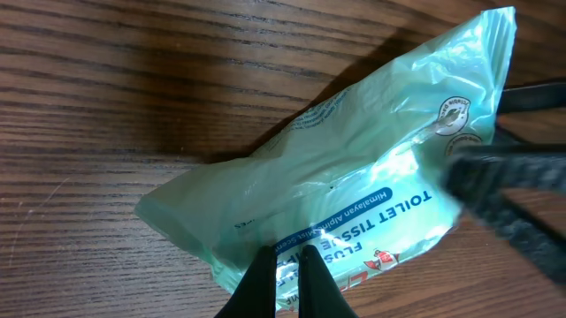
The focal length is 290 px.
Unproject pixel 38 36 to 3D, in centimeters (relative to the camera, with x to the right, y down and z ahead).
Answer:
(-7.4, -3.7, 8.6)

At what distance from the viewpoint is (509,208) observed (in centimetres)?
8.0

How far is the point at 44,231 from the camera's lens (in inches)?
4.20

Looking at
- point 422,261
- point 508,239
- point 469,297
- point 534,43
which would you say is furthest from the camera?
point 469,297

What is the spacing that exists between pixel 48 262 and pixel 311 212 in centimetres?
10.5

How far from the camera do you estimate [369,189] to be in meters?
0.096

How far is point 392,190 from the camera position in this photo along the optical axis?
9.7 cm

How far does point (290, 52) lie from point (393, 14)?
4.5 cm

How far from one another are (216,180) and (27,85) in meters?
0.065

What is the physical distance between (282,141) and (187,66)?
42mm

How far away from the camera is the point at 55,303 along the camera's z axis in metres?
0.118

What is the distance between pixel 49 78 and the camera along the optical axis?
9.0cm

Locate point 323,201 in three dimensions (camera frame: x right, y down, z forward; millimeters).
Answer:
(13, 14, 96)

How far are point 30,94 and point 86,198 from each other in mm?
39

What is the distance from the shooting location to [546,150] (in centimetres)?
7.1

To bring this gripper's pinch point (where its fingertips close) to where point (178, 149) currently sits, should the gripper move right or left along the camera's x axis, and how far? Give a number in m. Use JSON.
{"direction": "left", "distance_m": 0.039}

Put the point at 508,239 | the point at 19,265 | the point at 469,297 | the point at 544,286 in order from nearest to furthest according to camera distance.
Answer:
the point at 508,239 < the point at 19,265 < the point at 469,297 < the point at 544,286

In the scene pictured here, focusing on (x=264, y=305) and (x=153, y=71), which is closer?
(x=264, y=305)

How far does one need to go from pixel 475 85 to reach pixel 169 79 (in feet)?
0.332

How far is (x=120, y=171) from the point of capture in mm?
106

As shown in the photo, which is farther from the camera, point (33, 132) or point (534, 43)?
point (534, 43)

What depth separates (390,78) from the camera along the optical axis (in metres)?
0.093

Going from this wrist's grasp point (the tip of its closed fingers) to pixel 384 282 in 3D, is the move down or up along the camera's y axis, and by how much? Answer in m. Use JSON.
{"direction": "down", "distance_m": 0.040}

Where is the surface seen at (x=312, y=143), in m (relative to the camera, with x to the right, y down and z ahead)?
(0.010, -0.006, 0.099)

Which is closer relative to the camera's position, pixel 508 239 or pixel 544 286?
pixel 508 239

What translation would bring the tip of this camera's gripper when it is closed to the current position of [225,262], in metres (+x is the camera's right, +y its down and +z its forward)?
(-0.019, 0.001, 0.001)

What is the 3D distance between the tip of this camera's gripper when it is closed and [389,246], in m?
0.039
